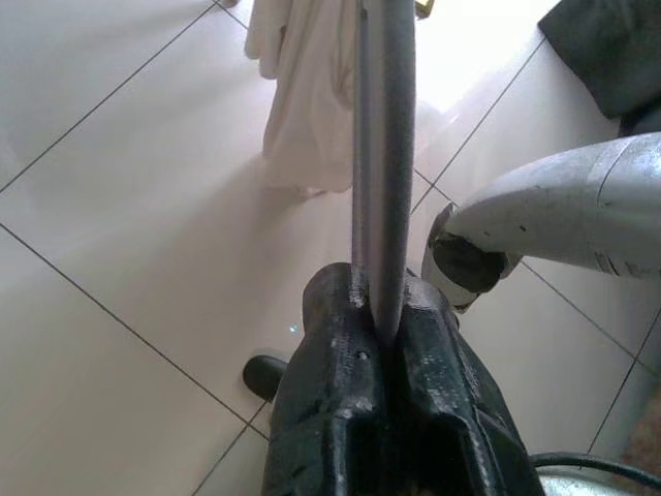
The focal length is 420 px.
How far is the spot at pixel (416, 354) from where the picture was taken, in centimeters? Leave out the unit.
6.4
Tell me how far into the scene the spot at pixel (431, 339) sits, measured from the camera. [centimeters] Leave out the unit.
6.6
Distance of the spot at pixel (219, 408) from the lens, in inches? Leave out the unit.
28.1
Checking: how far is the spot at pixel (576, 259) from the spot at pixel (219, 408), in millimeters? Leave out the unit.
610
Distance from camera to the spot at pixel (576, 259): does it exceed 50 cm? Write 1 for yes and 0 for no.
0
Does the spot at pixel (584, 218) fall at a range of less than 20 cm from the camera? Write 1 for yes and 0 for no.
0
